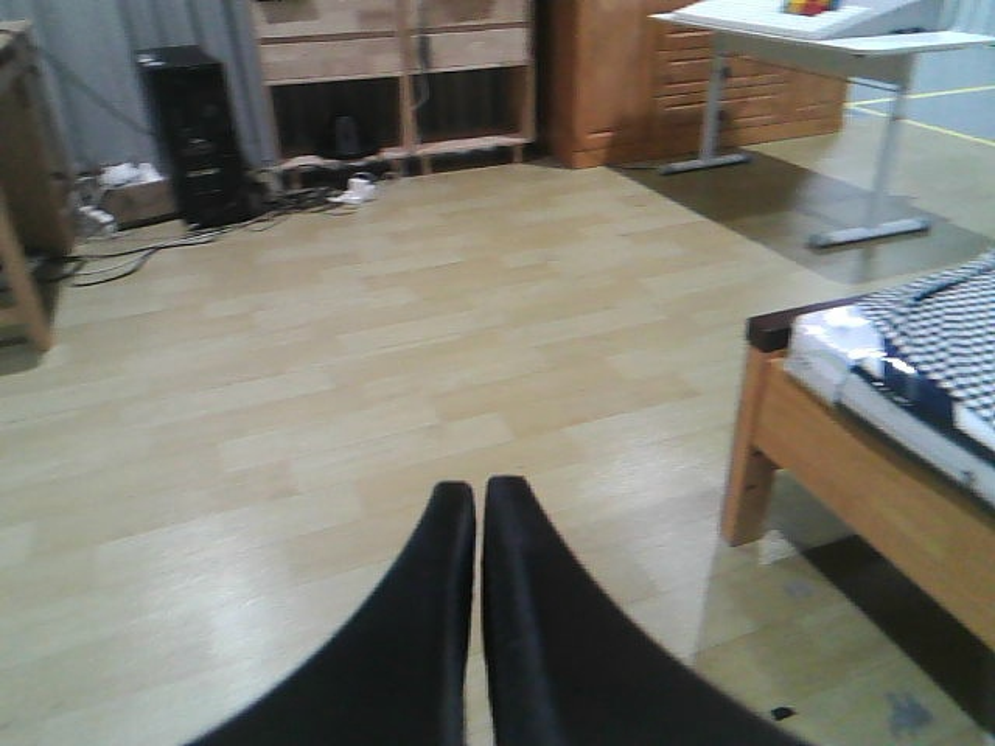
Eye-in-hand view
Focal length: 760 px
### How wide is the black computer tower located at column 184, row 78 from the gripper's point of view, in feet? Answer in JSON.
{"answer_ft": 0.9}

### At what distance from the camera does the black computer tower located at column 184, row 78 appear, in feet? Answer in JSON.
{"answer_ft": 8.3}

